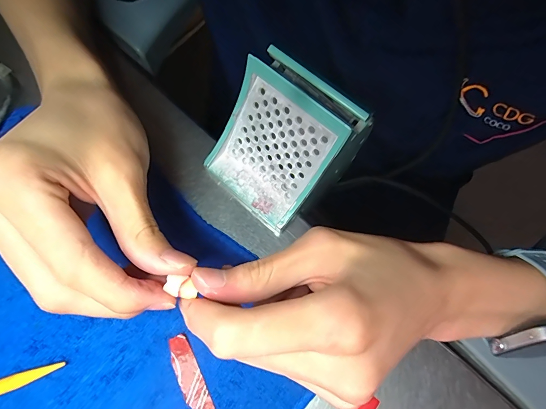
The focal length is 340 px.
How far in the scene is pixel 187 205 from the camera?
246mm

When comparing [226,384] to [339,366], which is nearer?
[339,366]

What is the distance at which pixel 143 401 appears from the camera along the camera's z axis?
21.1cm

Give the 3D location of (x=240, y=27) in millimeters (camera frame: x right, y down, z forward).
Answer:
(-24, -127, 246)

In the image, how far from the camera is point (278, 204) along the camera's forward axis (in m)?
0.237

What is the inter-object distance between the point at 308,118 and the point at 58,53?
15.1 cm

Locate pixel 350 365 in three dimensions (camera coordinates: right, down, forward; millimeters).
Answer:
(30, 63, 134)

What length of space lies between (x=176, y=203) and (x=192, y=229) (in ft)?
0.074

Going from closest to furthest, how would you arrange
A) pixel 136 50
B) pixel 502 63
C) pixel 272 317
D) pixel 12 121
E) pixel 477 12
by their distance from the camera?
pixel 272 317
pixel 477 12
pixel 502 63
pixel 12 121
pixel 136 50

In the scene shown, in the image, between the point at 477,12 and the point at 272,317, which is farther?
the point at 477,12

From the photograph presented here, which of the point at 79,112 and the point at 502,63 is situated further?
the point at 502,63

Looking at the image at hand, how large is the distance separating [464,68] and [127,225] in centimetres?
25.2

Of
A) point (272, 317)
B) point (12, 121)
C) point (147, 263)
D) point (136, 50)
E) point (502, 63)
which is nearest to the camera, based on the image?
point (272, 317)

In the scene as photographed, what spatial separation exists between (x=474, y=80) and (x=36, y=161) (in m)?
0.285

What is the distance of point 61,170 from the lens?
14.5 cm

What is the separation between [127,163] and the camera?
164mm

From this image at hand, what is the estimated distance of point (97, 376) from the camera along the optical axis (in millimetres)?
214

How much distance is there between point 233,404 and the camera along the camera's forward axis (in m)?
0.210

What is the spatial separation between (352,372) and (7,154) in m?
0.159

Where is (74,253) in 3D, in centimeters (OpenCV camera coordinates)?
(-7.8, 1.9, 13.4)

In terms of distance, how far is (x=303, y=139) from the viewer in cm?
21.1

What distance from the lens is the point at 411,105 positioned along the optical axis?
288 millimetres

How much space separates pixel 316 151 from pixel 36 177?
0.143 meters
